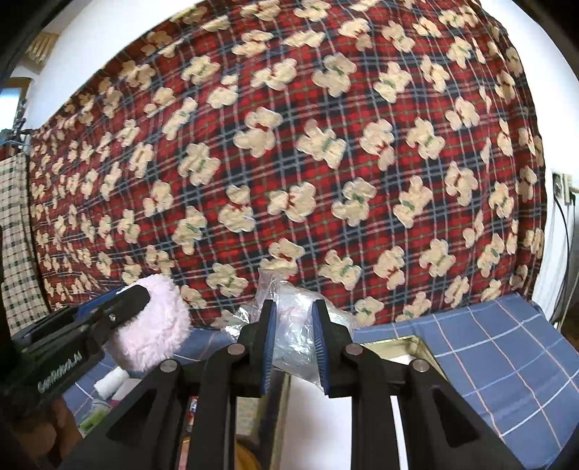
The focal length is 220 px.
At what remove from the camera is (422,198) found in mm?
318

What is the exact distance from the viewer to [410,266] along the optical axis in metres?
0.354

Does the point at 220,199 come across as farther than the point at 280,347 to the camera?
Yes

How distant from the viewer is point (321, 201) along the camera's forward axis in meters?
0.330

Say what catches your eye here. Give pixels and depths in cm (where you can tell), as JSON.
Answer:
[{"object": "gold-rimmed tray", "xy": [416, 344], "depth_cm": 26.4}, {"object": "crumpled clear plastic bag", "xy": [293, 325]}]

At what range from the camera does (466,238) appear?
1.034 feet

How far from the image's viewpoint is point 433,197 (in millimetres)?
313

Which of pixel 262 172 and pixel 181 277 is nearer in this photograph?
pixel 262 172

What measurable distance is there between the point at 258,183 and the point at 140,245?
27.1 cm

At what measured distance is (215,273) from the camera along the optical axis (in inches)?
14.90

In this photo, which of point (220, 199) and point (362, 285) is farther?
point (362, 285)

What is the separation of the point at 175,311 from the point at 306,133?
0.947ft

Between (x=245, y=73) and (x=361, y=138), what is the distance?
21.9 centimetres

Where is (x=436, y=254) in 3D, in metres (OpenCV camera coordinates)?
(0.259, 0.010, 0.339)

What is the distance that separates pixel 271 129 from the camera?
294 millimetres

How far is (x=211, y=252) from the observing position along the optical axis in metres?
0.366

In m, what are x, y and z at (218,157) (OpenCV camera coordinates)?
(-0.115, -0.142, 0.311)

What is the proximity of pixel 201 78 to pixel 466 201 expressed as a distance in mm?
524
